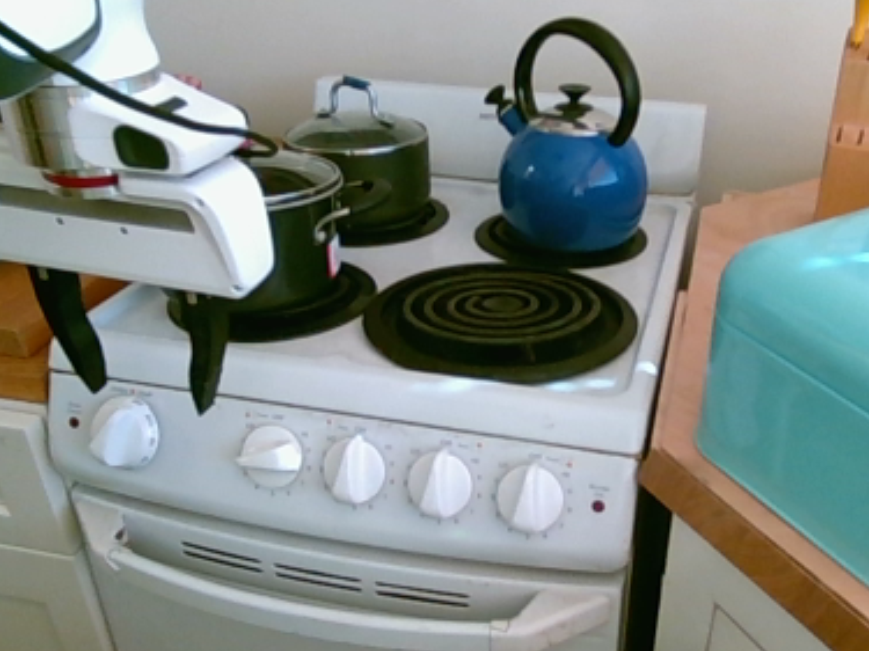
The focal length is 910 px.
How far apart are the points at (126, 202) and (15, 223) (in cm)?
8.6
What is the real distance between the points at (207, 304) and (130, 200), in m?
0.075
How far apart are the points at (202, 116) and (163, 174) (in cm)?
3.9
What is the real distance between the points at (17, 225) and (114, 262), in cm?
6.8
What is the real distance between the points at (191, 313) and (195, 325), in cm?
0.8
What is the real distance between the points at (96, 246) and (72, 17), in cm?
16.1
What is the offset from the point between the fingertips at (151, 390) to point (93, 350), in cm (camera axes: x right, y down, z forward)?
-3.8, -2.7, -0.3
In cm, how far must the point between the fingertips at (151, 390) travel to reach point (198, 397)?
4.7
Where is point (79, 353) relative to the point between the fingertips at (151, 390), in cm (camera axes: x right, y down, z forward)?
-4.3, -2.5, -1.3
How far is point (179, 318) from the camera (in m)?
0.567
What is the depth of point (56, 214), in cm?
54.6
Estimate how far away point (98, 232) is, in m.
0.543
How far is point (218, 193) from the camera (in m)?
0.502
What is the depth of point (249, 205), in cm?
52.5
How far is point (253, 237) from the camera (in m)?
0.530
